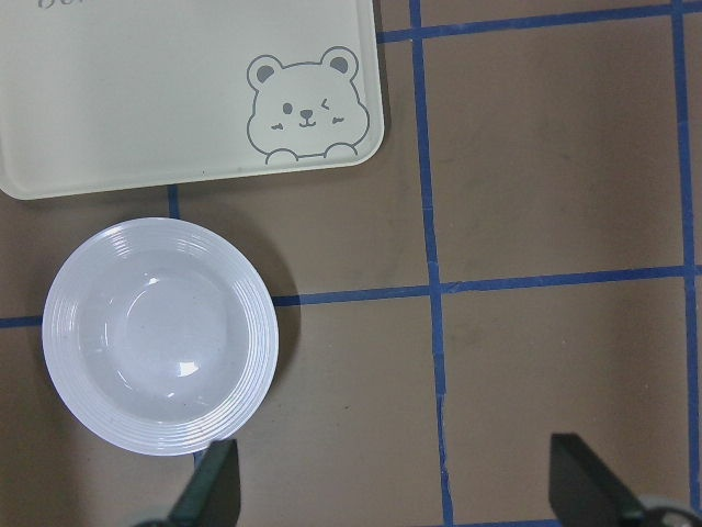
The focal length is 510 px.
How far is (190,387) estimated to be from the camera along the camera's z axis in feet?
1.632

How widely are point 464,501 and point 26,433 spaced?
448mm

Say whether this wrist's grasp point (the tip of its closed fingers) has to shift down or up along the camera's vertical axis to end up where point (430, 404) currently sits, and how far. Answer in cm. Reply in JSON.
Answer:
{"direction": "down", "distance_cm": 7.9}

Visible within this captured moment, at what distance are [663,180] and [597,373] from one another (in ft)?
0.622

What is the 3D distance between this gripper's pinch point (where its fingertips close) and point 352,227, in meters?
0.339

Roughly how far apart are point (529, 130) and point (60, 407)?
53.5cm

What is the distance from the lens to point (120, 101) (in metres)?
0.485

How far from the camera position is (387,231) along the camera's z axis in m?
0.485

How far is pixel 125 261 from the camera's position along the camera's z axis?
476 mm

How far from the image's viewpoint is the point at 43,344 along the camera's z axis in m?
0.475

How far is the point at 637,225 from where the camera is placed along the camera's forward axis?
0.473 meters

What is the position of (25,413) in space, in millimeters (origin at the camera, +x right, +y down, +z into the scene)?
(-335, 153, 519)

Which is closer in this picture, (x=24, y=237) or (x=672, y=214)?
(x=672, y=214)

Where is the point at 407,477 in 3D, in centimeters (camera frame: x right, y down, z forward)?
(5.3, 21.0, 50.1)

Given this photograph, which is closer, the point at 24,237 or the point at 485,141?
the point at 485,141

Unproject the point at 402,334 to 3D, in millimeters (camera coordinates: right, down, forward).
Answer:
(47, 68, 492)

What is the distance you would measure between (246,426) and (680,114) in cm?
50.5

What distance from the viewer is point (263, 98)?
47.8 centimetres

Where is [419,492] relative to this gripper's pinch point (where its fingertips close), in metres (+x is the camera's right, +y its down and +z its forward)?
(0.053, 0.167, 0.342)

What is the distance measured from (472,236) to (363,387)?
17.9cm

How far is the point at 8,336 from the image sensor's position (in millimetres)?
514

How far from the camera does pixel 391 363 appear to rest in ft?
1.621

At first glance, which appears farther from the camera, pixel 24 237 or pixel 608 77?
pixel 24 237

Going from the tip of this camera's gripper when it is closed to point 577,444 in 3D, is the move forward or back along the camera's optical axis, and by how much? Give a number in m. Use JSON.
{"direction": "back", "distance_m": 0.022}

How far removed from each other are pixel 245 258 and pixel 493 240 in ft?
0.756
